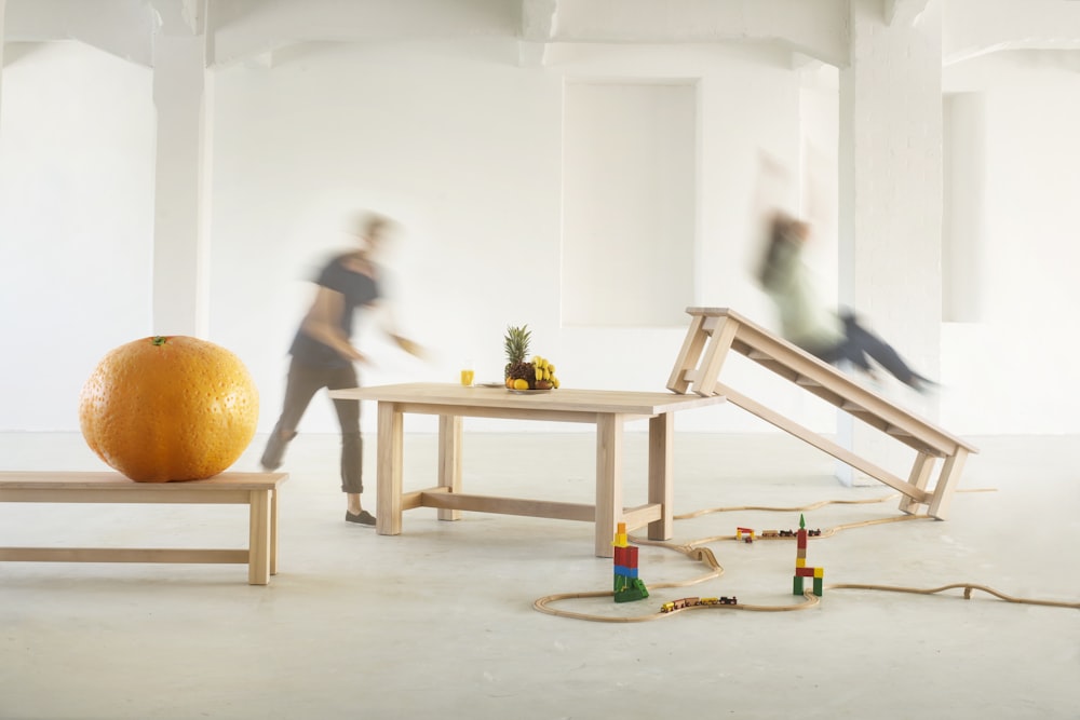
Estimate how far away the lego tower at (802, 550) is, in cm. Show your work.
Edges: (803, 514), (798, 596)
True span: about 29.1 cm
Apparent span = sqrt((803 - 798)^2 + (596 - 514)^2) = 82 px
Focal length: about 1170 px
Depth = focal length * true span / apparent span = 1170 * 29.1 / 82 = 415.2 cm
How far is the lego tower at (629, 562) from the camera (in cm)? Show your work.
Edges: (623, 522), (629, 602)
True span: about 27.6 cm
Apparent span = sqrt((629 - 623)^2 + (602 - 522)^2) = 80 px
Depth = focal length * true span / apparent span = 1170 * 27.6 / 80 = 403.6 cm
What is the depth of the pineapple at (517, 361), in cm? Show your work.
Edges: (525, 325), (528, 387)
True span: about 29.7 cm
Apparent span = sqrt((528 - 525)^2 + (387 - 325)^2) = 62 px
Depth = focal length * true span / apparent span = 1170 * 29.7 / 62 = 560.5 cm
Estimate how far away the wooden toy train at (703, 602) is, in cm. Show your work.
Edges: (660, 607), (736, 598)
True span: about 25.7 cm
Apparent span = sqrt((736 - 660)^2 + (607 - 598)^2) = 77 px
Depth = focal length * true span / apparent span = 1170 * 25.7 / 77 = 390.5 cm
